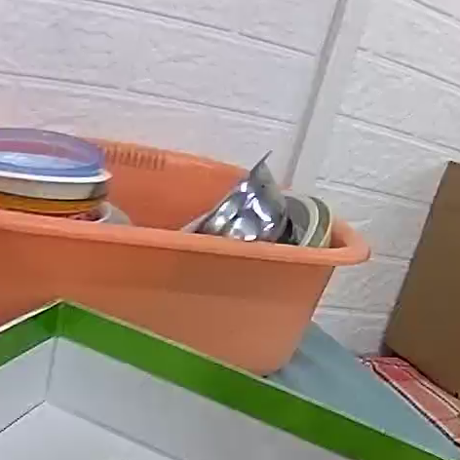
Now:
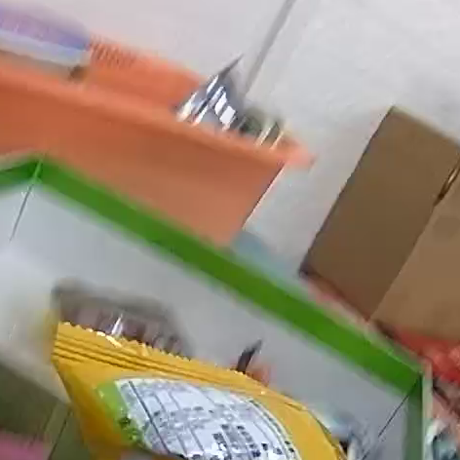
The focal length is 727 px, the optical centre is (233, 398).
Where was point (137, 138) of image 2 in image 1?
[166, 265]
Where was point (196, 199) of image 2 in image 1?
[245, 317]
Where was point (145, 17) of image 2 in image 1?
[170, 111]
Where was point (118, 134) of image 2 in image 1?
[143, 263]
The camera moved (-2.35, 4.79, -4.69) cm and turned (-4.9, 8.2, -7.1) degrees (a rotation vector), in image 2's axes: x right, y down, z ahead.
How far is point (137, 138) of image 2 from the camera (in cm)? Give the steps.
In image 1: (166, 265)
Lens distortion: too large to triangulate
Depth ≈ 44.2 cm
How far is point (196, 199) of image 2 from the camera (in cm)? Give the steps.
In image 1: (245, 317)
Lens distortion: too large to triangulate
Depth ≈ 50.6 cm
